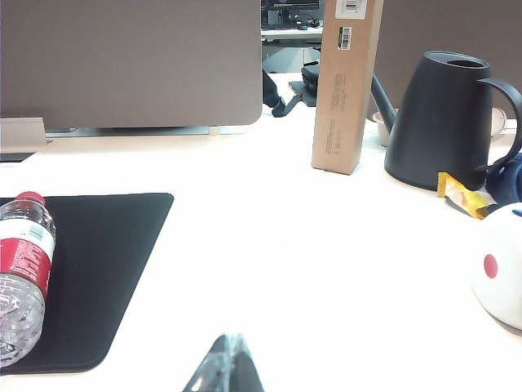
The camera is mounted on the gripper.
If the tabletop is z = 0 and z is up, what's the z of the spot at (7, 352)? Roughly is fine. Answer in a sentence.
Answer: Its height is 0.02 meters.
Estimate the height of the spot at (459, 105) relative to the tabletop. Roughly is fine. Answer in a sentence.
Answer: Its height is 0.12 meters.
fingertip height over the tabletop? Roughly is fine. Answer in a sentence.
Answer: The tips are 0.16 meters up.
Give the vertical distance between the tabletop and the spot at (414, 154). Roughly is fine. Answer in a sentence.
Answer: Its height is 0.04 meters.
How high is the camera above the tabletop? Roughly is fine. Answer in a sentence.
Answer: The camera is at 0.24 meters.
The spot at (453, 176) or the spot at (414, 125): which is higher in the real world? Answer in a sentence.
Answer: The spot at (414, 125) is higher.
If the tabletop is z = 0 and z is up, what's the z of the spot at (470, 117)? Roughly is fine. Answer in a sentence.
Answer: Its height is 0.10 meters.
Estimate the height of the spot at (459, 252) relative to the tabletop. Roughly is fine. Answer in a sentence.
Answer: Its height is 0.00 meters.
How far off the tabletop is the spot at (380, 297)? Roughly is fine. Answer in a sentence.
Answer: Its height is 0.00 meters.
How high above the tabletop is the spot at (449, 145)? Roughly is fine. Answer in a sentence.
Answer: It's 0.07 meters up.
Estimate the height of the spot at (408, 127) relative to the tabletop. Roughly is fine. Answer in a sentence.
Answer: Its height is 0.08 meters.
